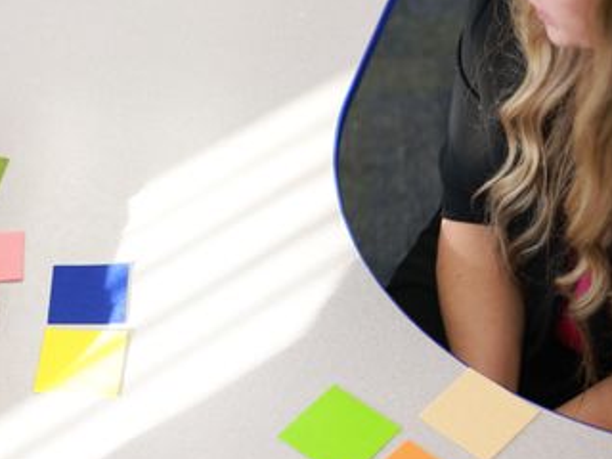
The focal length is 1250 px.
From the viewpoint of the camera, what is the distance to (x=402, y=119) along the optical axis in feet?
8.56

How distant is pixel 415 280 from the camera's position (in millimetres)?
1667

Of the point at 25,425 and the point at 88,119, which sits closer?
the point at 25,425

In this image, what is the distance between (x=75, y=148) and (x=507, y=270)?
54 centimetres

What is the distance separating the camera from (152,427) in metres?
1.26

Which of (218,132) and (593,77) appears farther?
(218,132)

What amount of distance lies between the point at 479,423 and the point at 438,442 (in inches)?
1.9

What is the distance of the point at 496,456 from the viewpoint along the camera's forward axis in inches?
49.9

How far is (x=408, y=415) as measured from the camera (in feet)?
4.23

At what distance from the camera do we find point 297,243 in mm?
1438

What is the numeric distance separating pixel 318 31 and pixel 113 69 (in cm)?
28

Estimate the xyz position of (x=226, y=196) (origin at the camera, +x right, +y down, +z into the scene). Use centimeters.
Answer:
(-9, -4, 148)

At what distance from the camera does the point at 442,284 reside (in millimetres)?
1598

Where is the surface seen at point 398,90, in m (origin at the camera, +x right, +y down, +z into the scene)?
(0.19, -0.29, 2.66)

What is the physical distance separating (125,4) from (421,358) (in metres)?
0.68

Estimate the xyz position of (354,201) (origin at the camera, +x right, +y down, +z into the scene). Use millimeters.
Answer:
(94, -54, 2472)

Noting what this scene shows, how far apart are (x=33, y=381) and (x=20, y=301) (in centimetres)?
11

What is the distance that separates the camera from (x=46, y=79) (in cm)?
160

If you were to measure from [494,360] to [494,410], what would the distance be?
246mm

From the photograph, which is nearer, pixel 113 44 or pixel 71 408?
pixel 71 408

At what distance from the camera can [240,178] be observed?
1.50 metres
